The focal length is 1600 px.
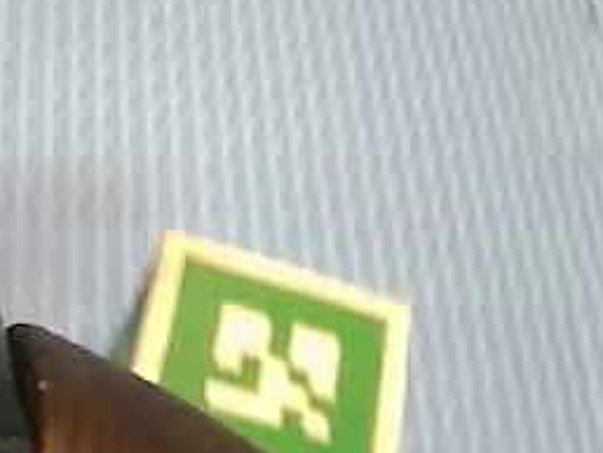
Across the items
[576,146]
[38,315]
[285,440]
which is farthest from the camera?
[576,146]

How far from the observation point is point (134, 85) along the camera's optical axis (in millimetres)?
256

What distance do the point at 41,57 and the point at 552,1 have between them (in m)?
0.107

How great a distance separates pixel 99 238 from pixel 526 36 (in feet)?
0.338

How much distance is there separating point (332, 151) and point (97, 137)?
0.128 feet

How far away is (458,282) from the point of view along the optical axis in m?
0.252

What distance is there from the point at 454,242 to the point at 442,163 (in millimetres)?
17

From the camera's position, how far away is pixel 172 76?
10.22 inches

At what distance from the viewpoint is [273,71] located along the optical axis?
0.268 metres

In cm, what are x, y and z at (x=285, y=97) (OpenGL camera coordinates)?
(-0.3, 2.1, -26.5)

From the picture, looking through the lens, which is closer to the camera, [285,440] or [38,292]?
[285,440]

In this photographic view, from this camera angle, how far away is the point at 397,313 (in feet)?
0.648

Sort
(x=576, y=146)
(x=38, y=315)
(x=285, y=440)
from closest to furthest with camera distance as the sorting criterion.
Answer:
(x=285, y=440) < (x=38, y=315) < (x=576, y=146)

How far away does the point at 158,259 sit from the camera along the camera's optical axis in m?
0.191

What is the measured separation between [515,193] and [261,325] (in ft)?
0.301

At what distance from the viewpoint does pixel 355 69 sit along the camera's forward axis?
275mm

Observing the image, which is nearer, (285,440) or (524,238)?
(285,440)

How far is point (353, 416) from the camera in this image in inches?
7.30

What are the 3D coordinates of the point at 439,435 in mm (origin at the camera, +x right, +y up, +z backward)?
(21, -31, -232)

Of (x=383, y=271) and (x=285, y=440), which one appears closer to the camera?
(x=285, y=440)

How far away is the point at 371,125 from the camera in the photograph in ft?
0.878

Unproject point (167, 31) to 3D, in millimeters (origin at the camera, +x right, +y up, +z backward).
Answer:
(-22, 32, -266)
